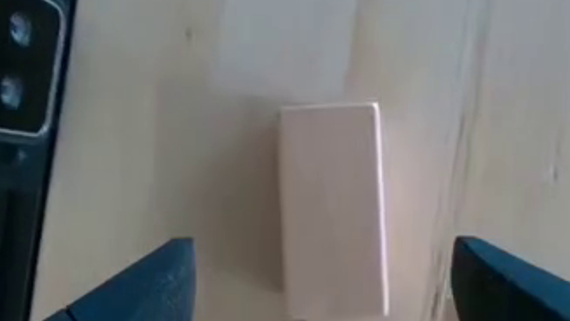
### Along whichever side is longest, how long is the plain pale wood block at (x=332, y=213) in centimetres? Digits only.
6.1

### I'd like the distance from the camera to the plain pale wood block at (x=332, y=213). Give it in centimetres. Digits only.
16.5

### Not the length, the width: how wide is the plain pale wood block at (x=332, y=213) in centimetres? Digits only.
2.9

